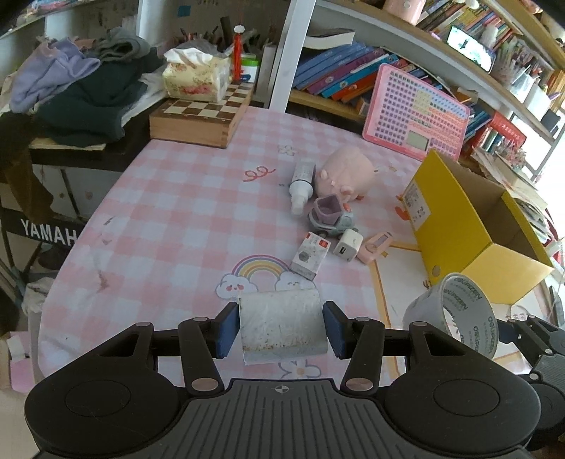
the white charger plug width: 3 cm
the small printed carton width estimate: 3 cm
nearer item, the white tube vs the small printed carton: the small printed carton
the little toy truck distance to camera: 32 cm
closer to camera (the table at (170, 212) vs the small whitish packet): the small whitish packet
